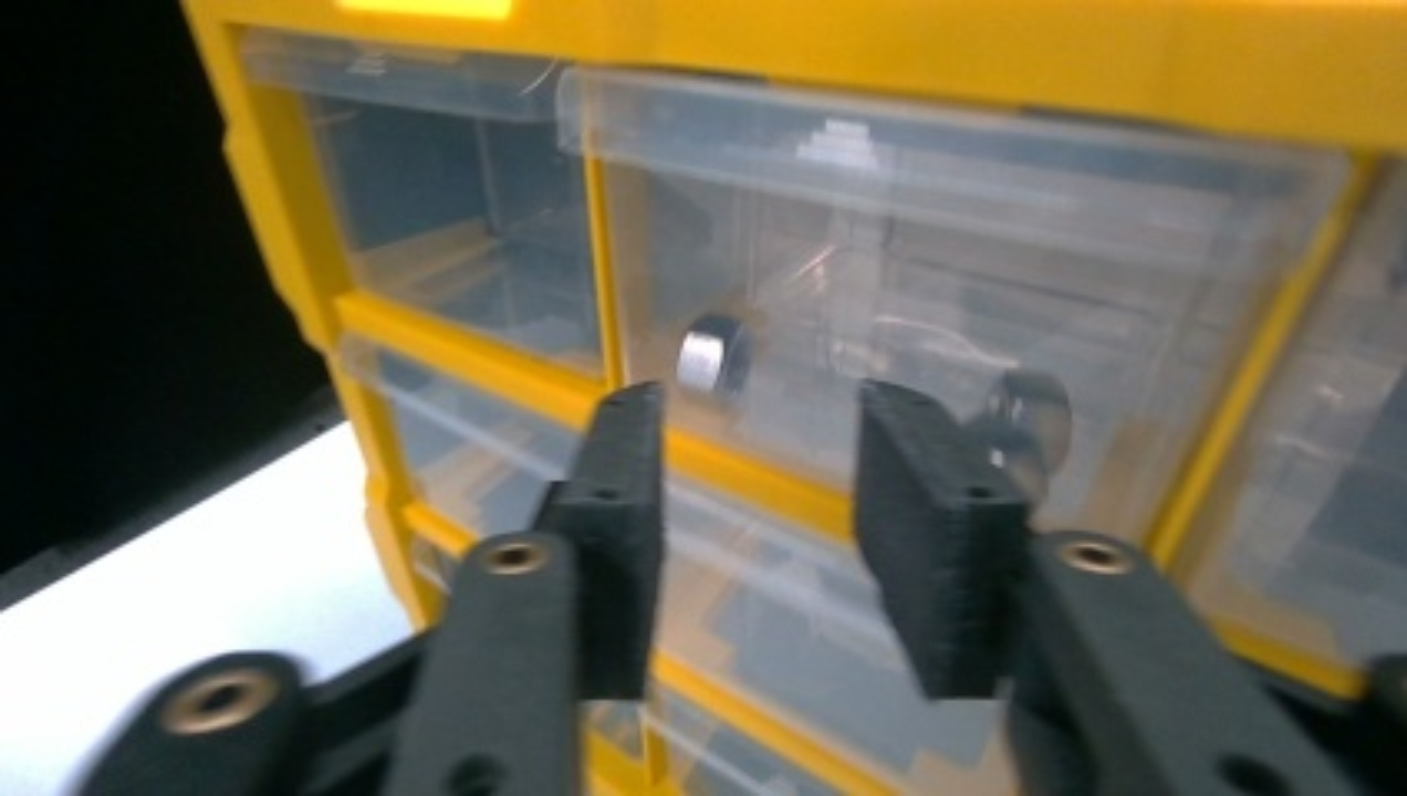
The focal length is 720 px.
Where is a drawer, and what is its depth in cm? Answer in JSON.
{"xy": [1010, 260], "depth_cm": 11.8}
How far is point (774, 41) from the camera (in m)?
0.112
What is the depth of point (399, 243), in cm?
21.8
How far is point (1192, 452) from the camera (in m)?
0.111
